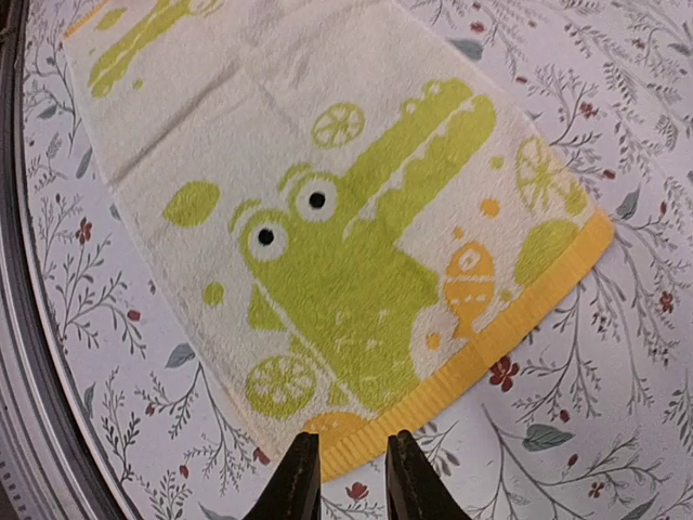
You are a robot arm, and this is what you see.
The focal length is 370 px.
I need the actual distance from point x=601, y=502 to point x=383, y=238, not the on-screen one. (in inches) ~8.7 in.
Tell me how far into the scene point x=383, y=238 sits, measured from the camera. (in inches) ~7.8 in.
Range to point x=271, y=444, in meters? ~0.187 m.
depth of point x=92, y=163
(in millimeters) ~230 mm.
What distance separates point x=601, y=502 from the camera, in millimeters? ~160 mm.
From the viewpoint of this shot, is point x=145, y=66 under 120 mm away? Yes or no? No.
